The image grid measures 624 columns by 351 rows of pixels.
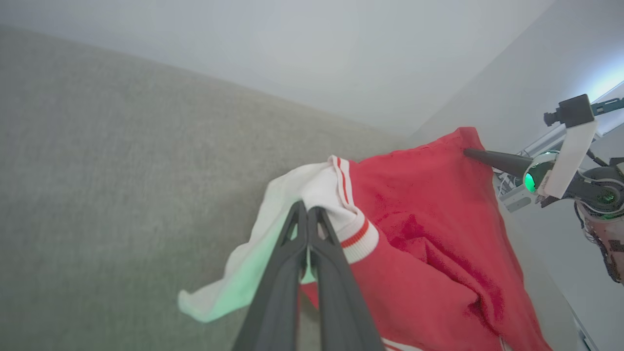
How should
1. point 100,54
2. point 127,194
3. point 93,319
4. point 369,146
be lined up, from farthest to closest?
point 369,146
point 100,54
point 127,194
point 93,319

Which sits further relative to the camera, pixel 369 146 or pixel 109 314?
pixel 369 146

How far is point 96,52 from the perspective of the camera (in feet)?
0.747

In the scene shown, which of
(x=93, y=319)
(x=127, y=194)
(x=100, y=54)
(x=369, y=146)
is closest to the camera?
(x=93, y=319)

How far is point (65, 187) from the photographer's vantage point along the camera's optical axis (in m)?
0.146

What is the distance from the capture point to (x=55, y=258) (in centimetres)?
12.4

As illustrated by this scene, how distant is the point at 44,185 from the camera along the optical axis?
0.141 metres

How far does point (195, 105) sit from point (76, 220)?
0.141 metres

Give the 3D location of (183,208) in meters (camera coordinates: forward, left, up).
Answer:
(0.171, 0.090, -0.030)

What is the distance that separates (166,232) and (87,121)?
112 millimetres

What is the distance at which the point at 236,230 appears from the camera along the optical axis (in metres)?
0.178

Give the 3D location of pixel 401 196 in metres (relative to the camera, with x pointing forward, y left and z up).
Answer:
(0.294, -0.112, -0.036)

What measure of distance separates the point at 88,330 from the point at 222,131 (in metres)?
0.170

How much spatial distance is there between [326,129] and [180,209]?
0.204 m

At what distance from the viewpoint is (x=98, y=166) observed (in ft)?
0.533

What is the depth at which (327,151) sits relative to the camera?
0.288 metres

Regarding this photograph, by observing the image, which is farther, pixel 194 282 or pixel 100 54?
pixel 100 54

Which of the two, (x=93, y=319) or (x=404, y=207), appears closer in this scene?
(x=93, y=319)

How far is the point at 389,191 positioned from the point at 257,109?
0.184 m

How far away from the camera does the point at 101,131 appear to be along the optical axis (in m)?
0.179

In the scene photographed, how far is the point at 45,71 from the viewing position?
19.0 centimetres

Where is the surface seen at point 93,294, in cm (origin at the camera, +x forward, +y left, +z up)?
(12.2, 11.6, -6.8)

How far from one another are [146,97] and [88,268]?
6.09 inches
